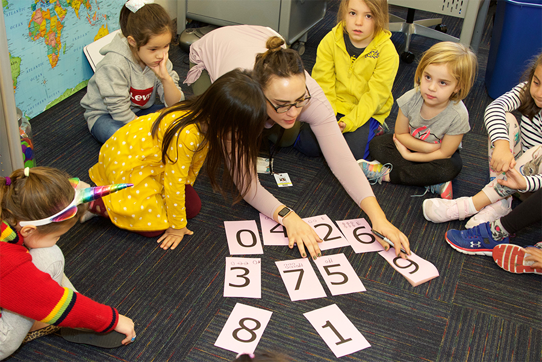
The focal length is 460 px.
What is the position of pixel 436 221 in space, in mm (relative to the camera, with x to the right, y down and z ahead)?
(740, 182, 2064)

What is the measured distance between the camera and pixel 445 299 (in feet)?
5.61

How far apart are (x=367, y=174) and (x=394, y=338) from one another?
0.93m

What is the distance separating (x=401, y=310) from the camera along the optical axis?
165 centimetres

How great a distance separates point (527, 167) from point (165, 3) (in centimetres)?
267

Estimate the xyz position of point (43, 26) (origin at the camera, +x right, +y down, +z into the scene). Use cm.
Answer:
(-119, -81, 241)

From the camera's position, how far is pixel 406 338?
1550 mm

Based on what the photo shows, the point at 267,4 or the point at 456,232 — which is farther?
the point at 267,4

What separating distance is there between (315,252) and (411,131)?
0.91m

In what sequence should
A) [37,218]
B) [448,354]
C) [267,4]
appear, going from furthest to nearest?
[267,4], [448,354], [37,218]

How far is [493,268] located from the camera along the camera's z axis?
1.86 metres

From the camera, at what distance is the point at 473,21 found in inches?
117

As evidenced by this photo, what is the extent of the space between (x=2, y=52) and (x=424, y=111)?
1.74 metres

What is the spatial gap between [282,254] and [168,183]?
530 mm

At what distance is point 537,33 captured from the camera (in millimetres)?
2650

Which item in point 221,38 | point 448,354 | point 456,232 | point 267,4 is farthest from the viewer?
point 267,4

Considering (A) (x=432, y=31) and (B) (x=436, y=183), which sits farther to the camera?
(A) (x=432, y=31)

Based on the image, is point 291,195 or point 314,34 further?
point 314,34

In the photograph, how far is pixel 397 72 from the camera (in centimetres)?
332

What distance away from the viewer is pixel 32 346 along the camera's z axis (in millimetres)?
1437

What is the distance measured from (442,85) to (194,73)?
47.9 inches

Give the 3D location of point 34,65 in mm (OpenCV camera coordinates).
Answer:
(-1249, -609, 2436)

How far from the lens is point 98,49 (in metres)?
2.82
